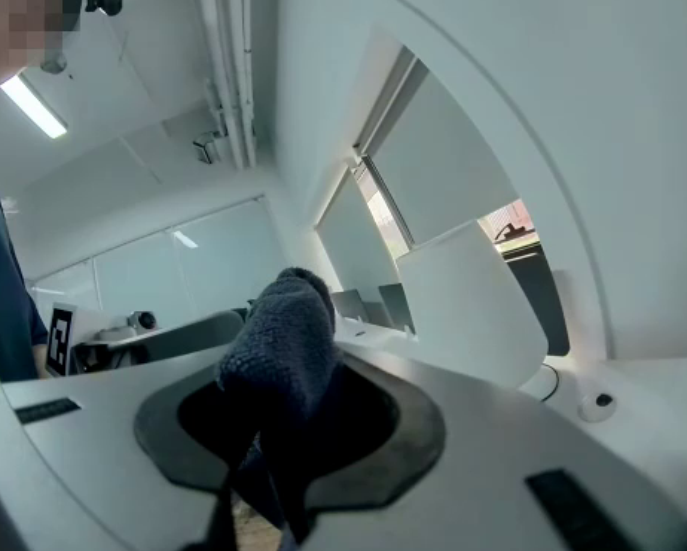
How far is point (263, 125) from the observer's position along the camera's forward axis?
263.1cm

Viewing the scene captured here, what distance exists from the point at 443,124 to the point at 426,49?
0.35m

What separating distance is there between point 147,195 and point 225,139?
53.62 inches

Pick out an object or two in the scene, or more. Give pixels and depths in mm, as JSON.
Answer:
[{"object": "cloth", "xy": [280, 337], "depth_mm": 75}, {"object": "lamp shade", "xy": [469, 301], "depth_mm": 233}]

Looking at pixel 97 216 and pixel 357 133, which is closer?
pixel 357 133

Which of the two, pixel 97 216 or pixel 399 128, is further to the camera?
pixel 97 216

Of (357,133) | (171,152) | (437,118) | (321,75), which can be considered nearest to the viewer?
(437,118)

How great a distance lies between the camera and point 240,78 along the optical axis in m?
1.26

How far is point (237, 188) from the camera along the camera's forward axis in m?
2.60

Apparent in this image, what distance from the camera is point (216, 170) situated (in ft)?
8.27

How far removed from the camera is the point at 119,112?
1.43 m

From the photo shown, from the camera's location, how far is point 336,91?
2.691ft

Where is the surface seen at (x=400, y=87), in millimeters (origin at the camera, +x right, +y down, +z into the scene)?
(276, -763, 741)

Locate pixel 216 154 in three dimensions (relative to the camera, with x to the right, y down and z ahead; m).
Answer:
(-1.708, -1.626, 2.433)

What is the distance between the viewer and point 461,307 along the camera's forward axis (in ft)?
0.78

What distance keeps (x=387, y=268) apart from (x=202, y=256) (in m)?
2.18

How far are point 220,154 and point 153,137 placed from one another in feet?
4.04

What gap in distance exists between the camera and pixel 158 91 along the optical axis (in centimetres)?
151.6
